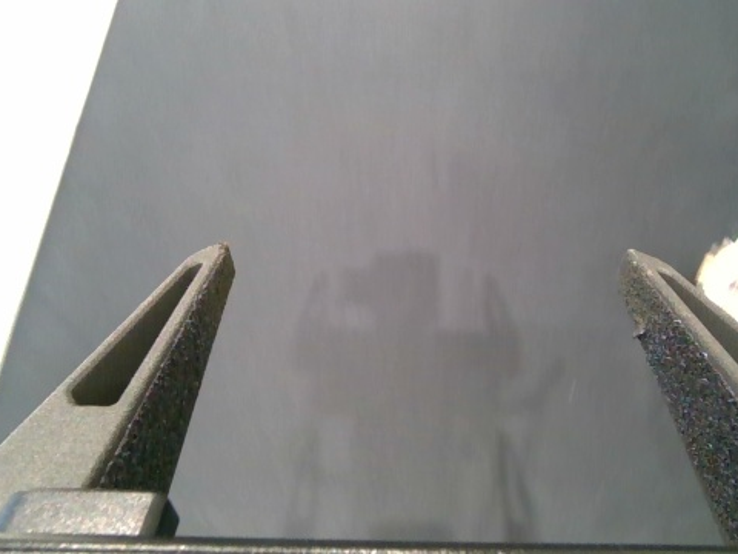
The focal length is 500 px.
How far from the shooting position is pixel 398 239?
0.313 m

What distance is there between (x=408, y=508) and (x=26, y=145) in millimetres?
355

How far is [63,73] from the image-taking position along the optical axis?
38.7 centimetres

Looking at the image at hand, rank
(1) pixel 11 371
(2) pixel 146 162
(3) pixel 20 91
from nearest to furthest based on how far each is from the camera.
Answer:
1. (1) pixel 11 371
2. (2) pixel 146 162
3. (3) pixel 20 91

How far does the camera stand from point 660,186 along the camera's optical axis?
314 mm

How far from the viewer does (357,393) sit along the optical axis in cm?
27.7

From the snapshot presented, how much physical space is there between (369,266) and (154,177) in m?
0.163

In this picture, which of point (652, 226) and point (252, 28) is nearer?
point (652, 226)

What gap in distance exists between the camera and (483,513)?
24.8 cm

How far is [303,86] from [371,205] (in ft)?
0.376

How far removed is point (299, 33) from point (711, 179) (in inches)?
12.36

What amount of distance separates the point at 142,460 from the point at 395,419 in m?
0.205

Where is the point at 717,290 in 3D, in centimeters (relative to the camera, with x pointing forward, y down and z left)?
(28.5, 0.8, -20.5)

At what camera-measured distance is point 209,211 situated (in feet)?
1.082

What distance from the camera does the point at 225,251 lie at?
0.119m

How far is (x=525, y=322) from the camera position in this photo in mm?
286

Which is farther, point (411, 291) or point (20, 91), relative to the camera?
point (20, 91)

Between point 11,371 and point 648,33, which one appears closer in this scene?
point 11,371

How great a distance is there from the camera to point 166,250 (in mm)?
320

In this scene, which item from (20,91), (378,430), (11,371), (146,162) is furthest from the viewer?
(20,91)

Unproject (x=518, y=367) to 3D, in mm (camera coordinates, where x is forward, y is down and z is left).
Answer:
(276, 50, -84)

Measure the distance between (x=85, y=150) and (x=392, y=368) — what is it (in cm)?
26.6

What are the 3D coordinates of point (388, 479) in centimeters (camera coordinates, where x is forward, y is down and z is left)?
(25.8, 10.5, -1.0)
